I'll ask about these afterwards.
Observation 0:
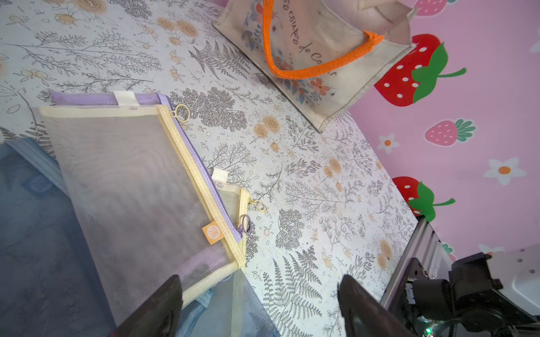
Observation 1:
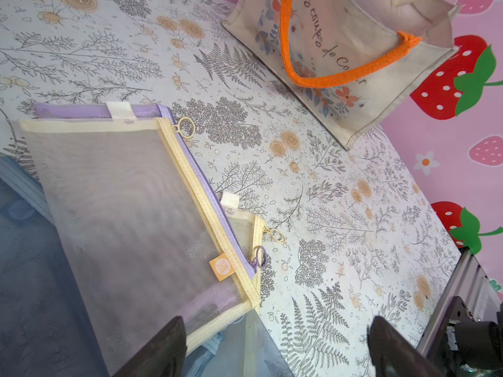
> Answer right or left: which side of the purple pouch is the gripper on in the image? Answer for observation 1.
right
